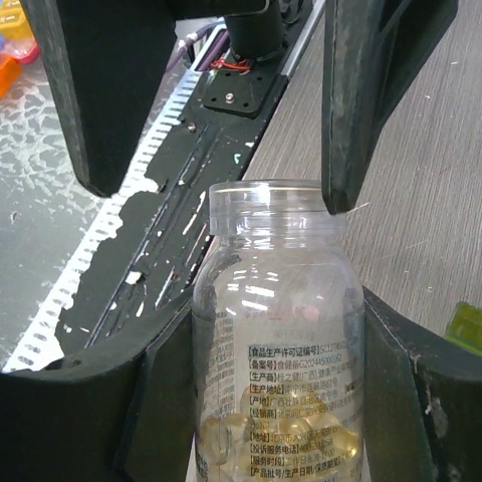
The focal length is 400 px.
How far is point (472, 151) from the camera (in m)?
0.367
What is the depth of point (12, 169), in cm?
45.0
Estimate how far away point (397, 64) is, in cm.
11.2
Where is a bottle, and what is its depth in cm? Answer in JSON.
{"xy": [277, 298], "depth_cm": 9.6}
